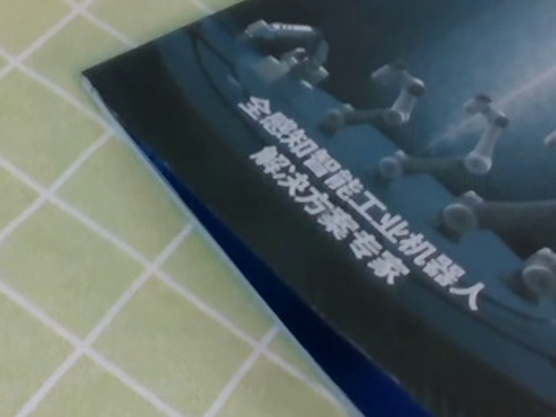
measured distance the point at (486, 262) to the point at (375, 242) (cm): 4.2
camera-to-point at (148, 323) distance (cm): 33.4
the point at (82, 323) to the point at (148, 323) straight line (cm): 2.3
